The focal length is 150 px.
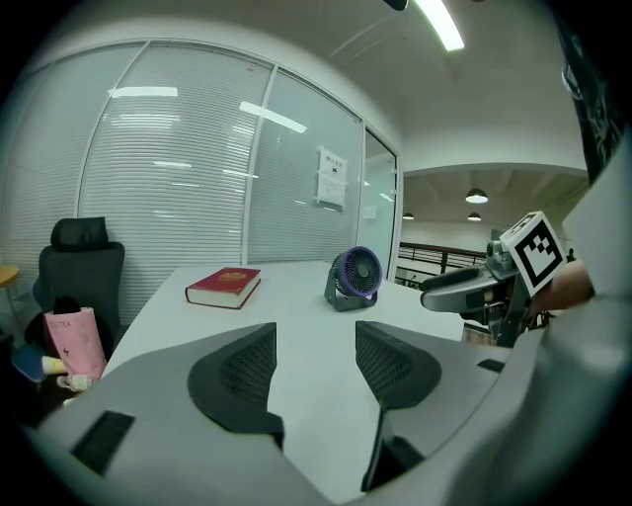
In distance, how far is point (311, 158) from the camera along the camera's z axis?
3.580 ft

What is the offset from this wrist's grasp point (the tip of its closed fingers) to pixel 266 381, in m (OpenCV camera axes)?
(-0.040, 0.028, -0.036)

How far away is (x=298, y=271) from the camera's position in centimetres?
86.0

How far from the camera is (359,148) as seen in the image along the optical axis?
55.87 inches

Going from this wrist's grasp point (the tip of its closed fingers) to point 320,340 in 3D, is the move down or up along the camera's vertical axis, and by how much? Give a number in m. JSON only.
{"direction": "down", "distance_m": 0.133}

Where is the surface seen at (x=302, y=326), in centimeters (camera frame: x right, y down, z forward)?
(-3.3, 17.8, 33.8)

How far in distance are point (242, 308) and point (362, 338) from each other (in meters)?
0.40

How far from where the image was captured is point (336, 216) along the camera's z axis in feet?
4.36

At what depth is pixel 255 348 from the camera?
0.216 feet

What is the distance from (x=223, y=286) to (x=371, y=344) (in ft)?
1.49

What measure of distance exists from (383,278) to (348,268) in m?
2.07

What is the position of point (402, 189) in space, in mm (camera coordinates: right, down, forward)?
(1392, -1038, 2118)

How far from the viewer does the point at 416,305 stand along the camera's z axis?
0.47 m

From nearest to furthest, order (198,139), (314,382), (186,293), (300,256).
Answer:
(314,382), (186,293), (198,139), (300,256)

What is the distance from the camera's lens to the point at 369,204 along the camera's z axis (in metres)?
1.78

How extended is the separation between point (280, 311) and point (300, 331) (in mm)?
104

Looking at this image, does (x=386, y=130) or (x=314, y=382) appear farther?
(x=386, y=130)

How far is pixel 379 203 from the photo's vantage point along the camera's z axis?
1917 mm

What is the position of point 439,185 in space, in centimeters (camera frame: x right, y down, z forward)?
(299.1, -164.9, 282.3)

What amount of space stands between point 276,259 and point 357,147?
1449 millimetres

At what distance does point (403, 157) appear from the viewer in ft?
6.77

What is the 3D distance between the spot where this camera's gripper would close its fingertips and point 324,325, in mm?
271

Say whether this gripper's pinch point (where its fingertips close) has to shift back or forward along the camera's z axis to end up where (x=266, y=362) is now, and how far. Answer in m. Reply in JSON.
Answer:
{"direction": "back", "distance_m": 0.034}

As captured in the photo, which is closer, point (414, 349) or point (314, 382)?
point (414, 349)

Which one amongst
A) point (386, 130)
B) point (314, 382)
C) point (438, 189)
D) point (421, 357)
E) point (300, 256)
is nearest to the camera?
point (421, 357)

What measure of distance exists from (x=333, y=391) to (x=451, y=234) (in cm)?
482.2

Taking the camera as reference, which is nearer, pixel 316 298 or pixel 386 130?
pixel 316 298
